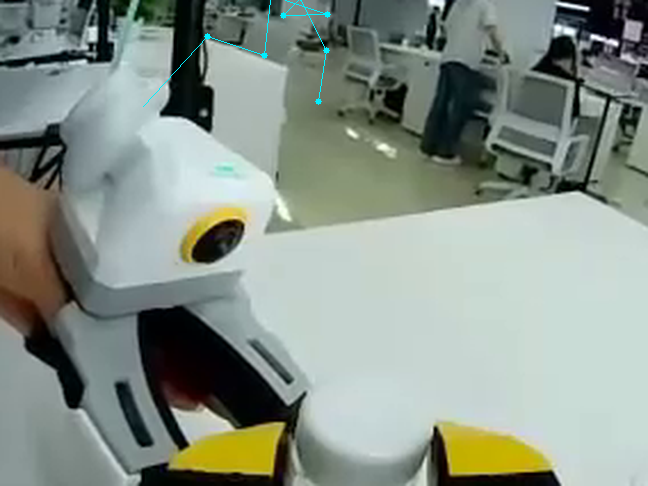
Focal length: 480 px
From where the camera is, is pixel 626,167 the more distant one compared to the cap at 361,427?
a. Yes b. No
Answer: a. Yes
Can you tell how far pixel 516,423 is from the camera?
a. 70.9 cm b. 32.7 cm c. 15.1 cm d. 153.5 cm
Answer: b. 32.7 cm
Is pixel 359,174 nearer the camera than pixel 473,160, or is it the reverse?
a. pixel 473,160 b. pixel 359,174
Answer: b. pixel 359,174
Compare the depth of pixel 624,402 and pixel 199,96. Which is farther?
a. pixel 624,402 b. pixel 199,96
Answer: b. pixel 199,96
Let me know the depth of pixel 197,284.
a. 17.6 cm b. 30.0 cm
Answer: a. 17.6 cm
